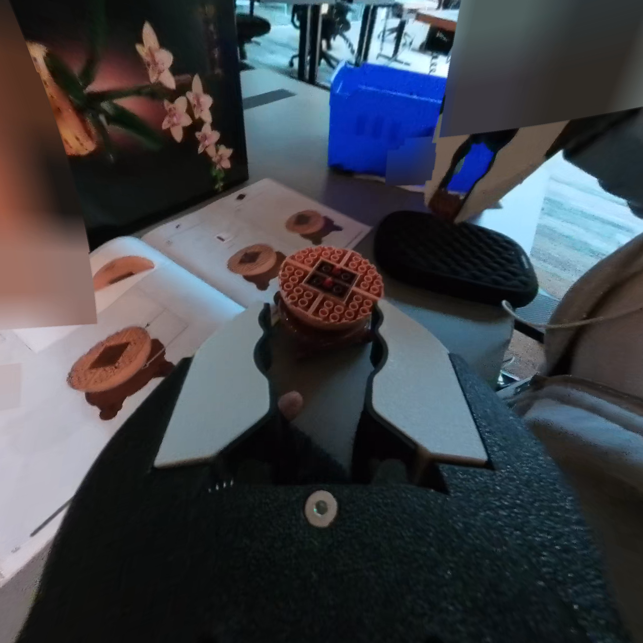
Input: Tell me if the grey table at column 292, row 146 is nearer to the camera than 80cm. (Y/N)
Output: Y.
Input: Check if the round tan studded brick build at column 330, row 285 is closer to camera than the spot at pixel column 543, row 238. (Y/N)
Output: Y.
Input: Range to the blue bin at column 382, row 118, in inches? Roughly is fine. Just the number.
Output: 14
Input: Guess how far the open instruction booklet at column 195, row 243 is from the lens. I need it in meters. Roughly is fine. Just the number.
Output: 0.29
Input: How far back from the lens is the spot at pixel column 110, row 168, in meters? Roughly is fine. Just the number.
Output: 0.24
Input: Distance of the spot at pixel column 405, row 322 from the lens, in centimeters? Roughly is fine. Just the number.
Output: 11
